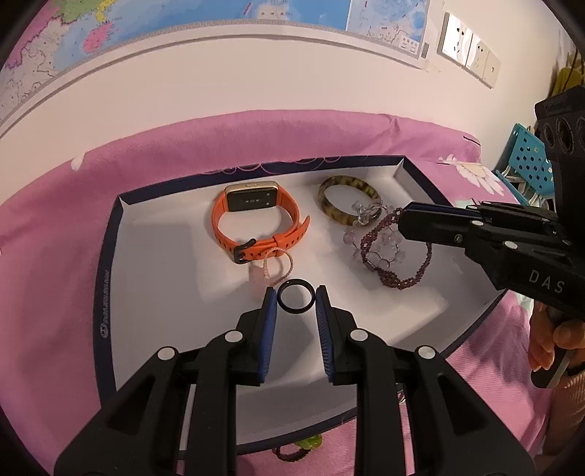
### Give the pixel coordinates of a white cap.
White cap not found

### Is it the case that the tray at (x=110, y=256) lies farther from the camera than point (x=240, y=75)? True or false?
False

